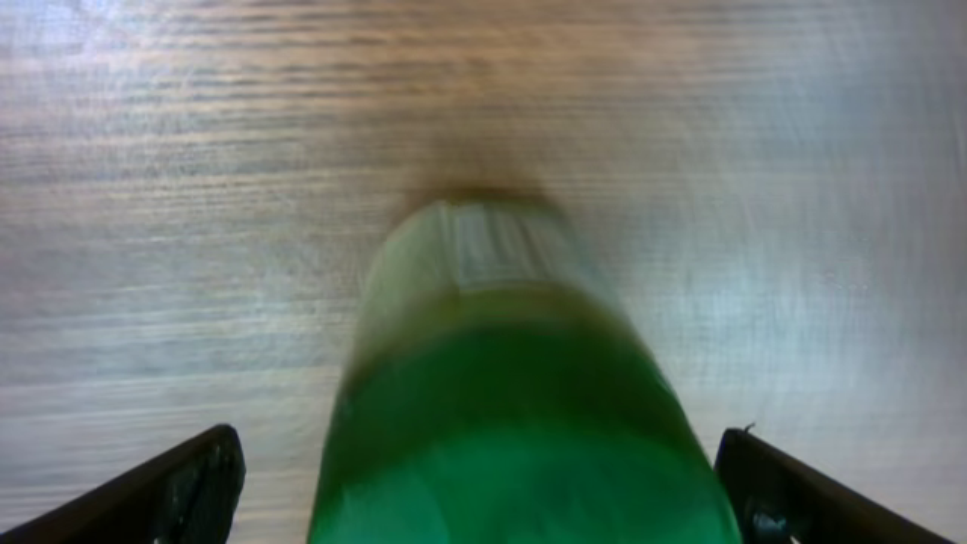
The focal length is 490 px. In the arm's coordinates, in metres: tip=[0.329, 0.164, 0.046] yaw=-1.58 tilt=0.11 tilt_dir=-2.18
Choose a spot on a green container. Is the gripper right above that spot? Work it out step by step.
Green container: pixel (511, 438)
Going straight down, the gripper lands at: (462, 293)
Error right in the picture ≈ 0.003 m
Error up in the picture ≈ 0.027 m (measured parallel to the ground, though from here the point appears below the landing spot)
Picture right, in the arm's axes = (cos(yaw), sin(yaw)) = (cos(-1.58), sin(-1.58)) = (-0.009, -1.000)
Picture up, in the arm's axes = (-sin(yaw), cos(yaw)) = (1.000, -0.009)
Move = error right * picture right + error up * picture up = 0.003 * (-0.009, -1.000) + 0.027 * (1.000, -0.009) = (0.027, -0.003) m
Target = tip + move = (0.329, 0.164) + (0.027, -0.003) = (0.356, 0.161) m
Distance to move = sqrt(0.027^2 + (-0.003)^2) = 0.027 m
Lined up (within 0.02 m)? 0.027 >= 0.02, so no
